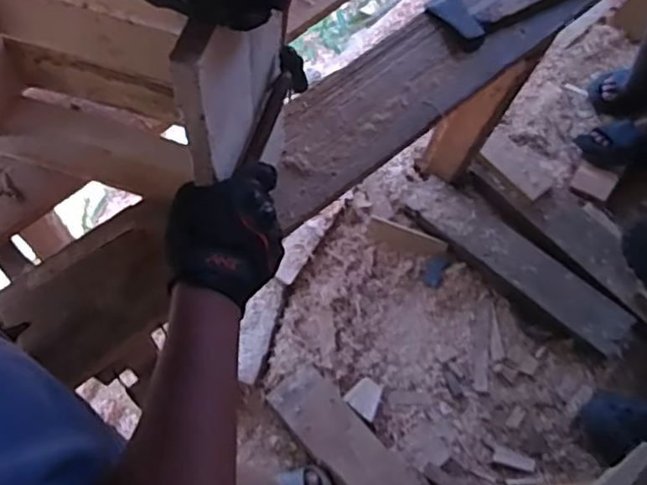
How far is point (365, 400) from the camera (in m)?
1.387
